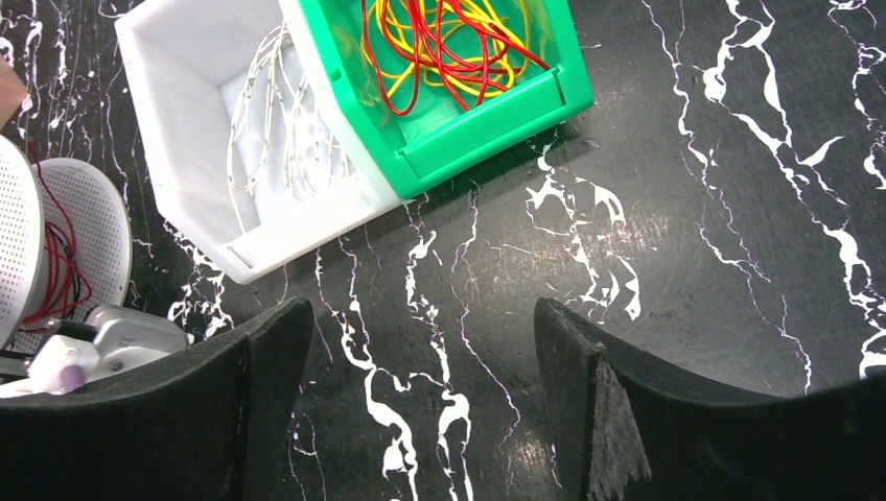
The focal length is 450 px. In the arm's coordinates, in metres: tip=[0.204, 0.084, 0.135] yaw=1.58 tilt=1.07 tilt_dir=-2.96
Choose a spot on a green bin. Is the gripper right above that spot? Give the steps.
Green bin: at (492, 116)
Going straight down, the gripper lands at: (493, 318)
Error right in the picture ≈ 0.011 m
Error up in the picture ≈ 0.106 m
Picture right, in the arm's axes = (cos(yaw), sin(yaw)) = (cos(1.58), sin(1.58)) = (-0.009, 1.000)
Picture up, in the arm's axes = (-sin(yaw), cos(yaw)) = (-1.000, -0.009)
Move = error right · picture right + error up · picture up = 0.011 · (-0.009, 1.000) + 0.106 · (-1.000, -0.009) = (-0.106, 0.010) m
New position = tip + move = (0.204, 0.084) + (-0.106, 0.010) = (0.098, 0.094) m
Length of the move = √((-0.106)² + 0.010²) = 0.106 m
Lined up (within 0.02 m)? 0.106 ≥ 0.02, so no
